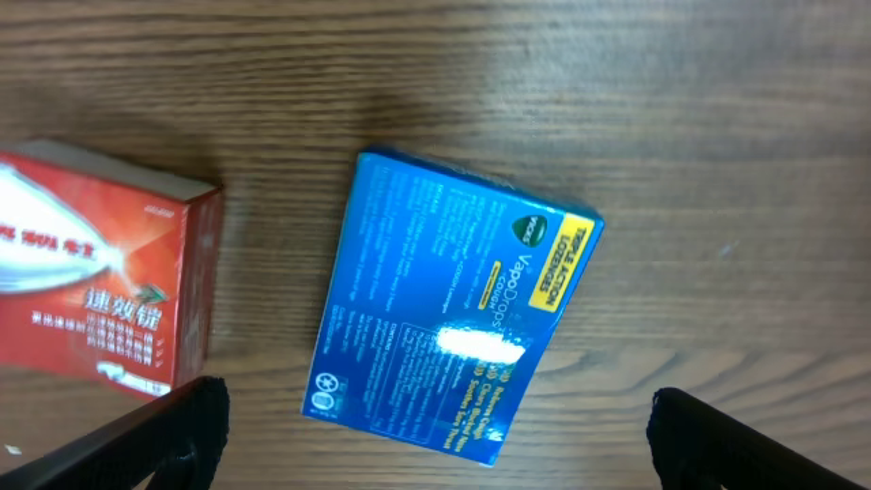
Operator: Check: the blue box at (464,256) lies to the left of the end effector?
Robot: No
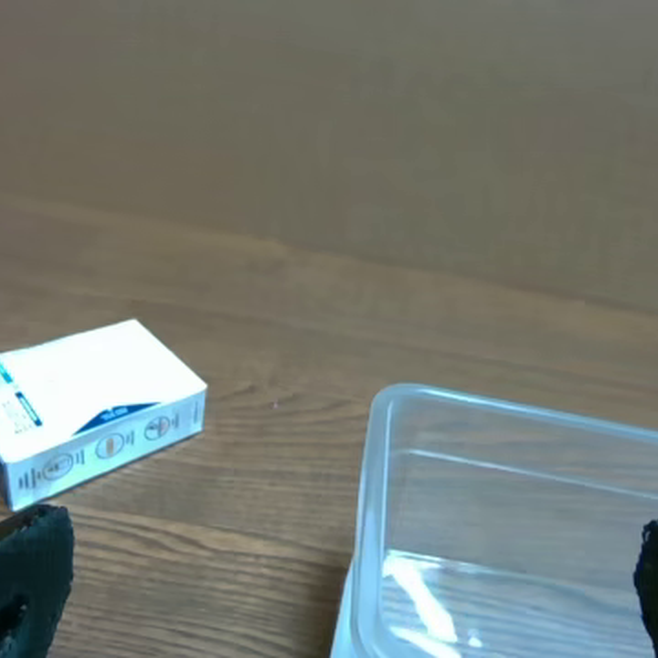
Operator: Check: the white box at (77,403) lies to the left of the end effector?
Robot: Yes
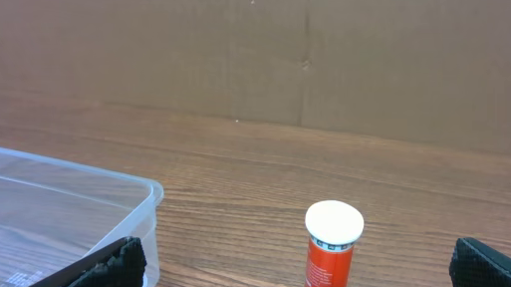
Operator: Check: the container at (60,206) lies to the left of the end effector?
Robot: Yes
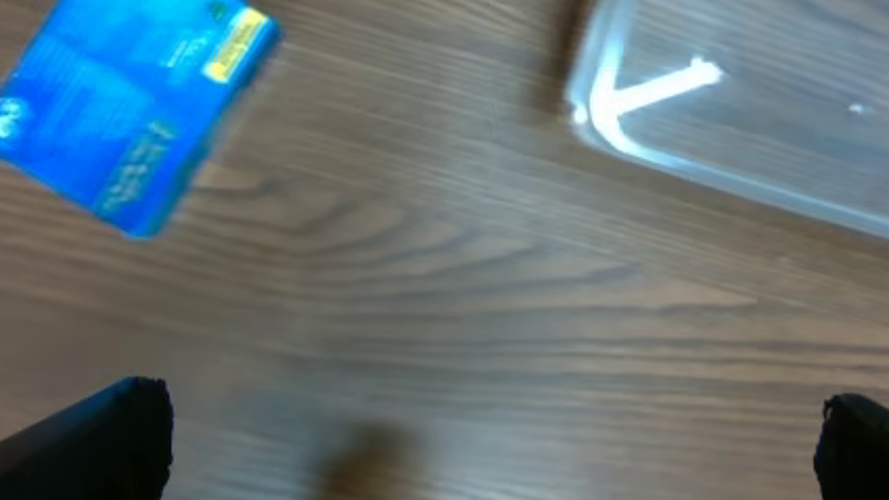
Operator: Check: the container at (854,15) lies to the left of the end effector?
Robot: No
